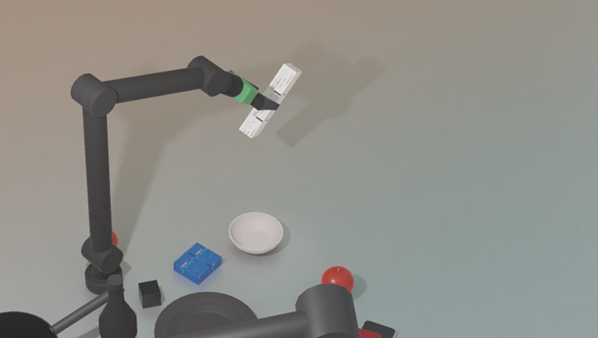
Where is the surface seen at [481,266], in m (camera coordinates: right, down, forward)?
(0.416, 0.222, 3.289)

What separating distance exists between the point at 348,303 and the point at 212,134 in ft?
3.737

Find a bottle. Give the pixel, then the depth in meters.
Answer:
(117,313), 2.837 meters

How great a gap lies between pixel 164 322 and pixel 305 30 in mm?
1110

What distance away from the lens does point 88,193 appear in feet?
9.853

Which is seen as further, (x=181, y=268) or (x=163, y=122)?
(x=163, y=122)

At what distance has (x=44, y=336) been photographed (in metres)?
2.995

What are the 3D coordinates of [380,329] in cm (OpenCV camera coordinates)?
(17.6, 34.8, 312.5)

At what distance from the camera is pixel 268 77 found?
3.754 m

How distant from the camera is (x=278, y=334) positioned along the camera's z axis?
250.4 cm

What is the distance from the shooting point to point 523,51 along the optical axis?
152.94 inches

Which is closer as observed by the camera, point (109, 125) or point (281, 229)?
point (281, 229)

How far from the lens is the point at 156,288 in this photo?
10.302 ft

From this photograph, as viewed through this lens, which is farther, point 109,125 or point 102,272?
point 109,125

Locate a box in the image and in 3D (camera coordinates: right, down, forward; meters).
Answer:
(197, 263), at (-0.225, 0.211, 3.219)

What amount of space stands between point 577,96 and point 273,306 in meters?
1.088

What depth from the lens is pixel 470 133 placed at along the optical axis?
3627mm

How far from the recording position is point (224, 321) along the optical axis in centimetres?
312.8

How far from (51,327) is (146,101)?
87.6cm
